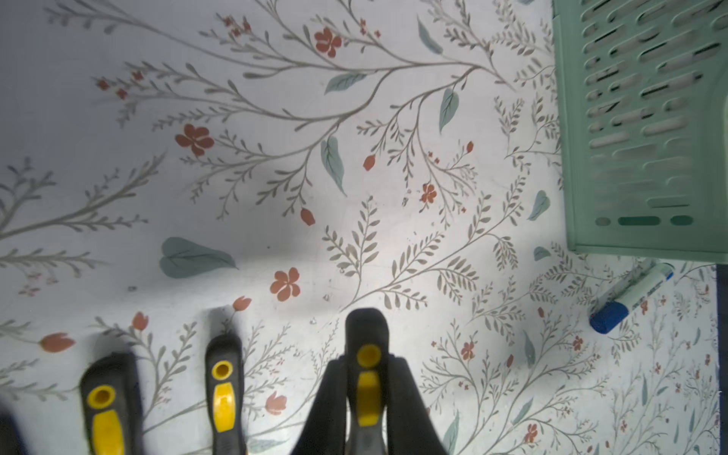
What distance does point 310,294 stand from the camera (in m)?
0.14

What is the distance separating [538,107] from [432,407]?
0.24 m

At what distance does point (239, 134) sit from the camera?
0.13 metres

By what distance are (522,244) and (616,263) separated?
0.14 meters

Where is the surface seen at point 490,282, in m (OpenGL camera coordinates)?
(0.096, -0.039, -0.193)

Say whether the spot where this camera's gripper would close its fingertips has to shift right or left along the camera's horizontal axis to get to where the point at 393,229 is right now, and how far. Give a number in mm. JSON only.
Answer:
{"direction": "right", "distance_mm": 19}

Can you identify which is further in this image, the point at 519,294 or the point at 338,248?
the point at 519,294

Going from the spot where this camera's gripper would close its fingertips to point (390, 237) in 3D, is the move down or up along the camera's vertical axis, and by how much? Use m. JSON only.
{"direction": "up", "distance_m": 0.045}

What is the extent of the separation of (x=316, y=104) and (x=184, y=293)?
4.47 inches

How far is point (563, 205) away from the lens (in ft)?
0.76

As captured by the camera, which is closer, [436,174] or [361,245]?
[361,245]

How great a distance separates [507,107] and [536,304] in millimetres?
154

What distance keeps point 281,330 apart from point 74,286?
87mm

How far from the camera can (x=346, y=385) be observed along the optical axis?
0.260 ft

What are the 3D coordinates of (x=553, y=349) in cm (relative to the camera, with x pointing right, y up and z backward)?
(16.6, -9.9, -22.2)

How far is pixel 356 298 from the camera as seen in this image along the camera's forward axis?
0.501 ft

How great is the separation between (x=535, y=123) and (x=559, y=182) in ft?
0.18

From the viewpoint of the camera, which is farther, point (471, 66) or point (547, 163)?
point (547, 163)

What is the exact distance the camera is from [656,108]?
0.577ft

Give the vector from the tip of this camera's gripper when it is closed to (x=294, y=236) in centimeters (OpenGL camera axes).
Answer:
(-3.8, 4.6, -4.4)

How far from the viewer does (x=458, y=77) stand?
0.606ft

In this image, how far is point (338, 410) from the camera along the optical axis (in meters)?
0.07

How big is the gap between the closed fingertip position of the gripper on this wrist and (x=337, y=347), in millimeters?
57

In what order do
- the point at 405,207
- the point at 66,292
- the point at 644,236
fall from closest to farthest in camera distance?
the point at 66,292 < the point at 405,207 < the point at 644,236

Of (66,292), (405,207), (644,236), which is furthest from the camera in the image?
(644,236)

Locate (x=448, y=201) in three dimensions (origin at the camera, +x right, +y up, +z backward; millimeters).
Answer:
(60, 17, -180)

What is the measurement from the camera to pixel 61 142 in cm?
10.5
